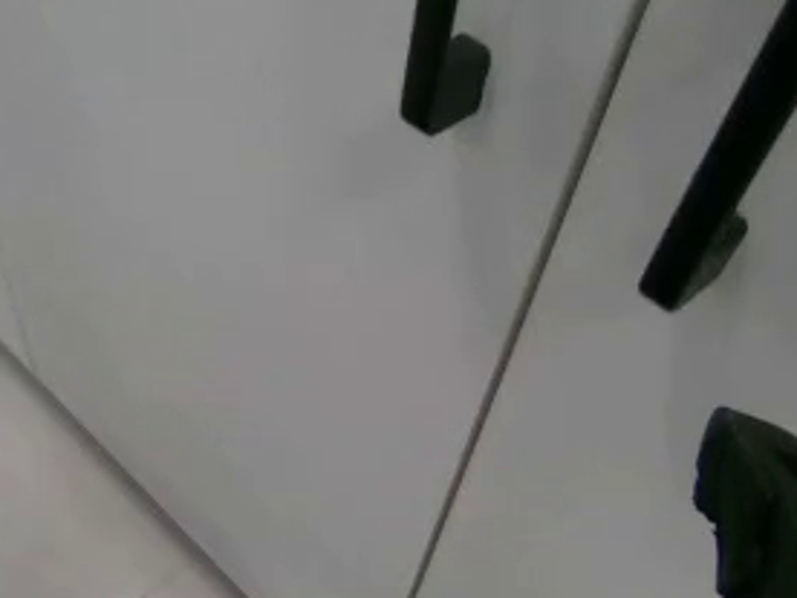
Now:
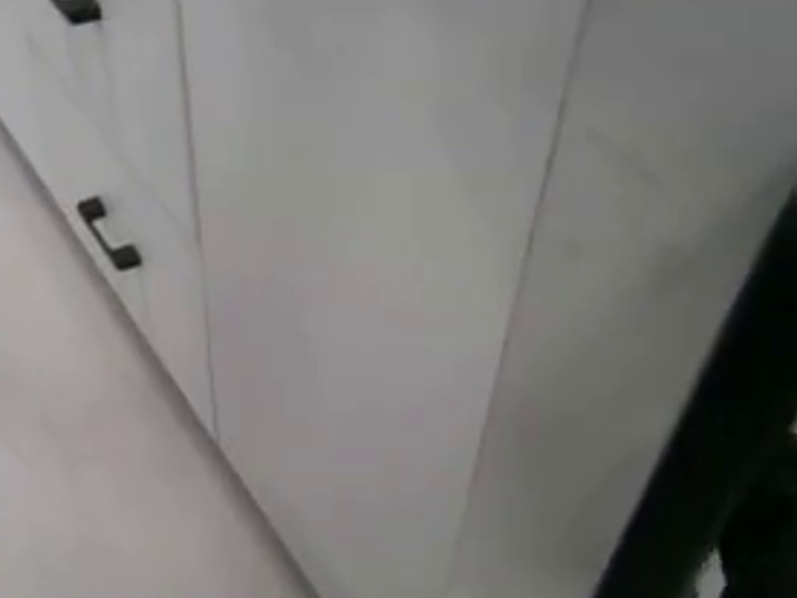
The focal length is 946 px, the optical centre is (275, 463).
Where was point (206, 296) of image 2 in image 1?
out of view
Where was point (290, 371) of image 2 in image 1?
[99, 301]
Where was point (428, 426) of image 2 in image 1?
[248, 349]
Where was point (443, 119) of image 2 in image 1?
[217, 52]
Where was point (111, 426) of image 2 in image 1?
out of view
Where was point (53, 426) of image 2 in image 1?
out of view
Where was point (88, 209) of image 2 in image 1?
out of view
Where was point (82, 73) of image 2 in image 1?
out of view
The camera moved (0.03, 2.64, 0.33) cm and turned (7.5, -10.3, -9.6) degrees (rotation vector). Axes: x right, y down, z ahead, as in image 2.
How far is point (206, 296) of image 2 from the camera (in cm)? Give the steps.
Same point in image 1: out of view, so can't triangulate
Depth ≈ 66.9 cm
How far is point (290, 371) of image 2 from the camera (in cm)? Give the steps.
Same point in image 1: (99, 301)
Lens distortion: small
Without the rotation = (99, 301) rotated by (-7.5, 10.3, 9.6) degrees = (290, 415)
Parallax in y = 415 − 371 = 44 px
Pixels from centre = 415 − 463 = -48 px
Depth = (focal length × move down − pixels from centre × move ahead) ÷ parallax = (946 × 2.64 − (-48) × 0.33) ÷ 44 = (2497.44 − (-15.84)) ÷ 44 = 2513.28 ÷ 44 = 57.1 cm
